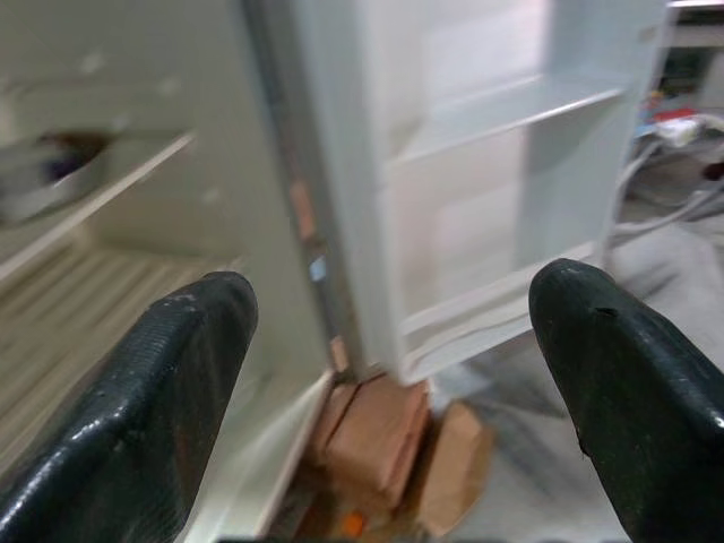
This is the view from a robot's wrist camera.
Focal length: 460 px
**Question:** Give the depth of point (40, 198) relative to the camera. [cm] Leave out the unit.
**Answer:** 38.3

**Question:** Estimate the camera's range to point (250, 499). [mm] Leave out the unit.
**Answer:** 607

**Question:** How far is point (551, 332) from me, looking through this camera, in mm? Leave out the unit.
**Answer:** 93

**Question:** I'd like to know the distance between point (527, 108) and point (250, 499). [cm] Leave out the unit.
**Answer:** 59.8

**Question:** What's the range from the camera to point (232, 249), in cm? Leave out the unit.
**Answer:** 62.6

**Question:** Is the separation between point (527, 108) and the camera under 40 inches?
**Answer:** Yes.

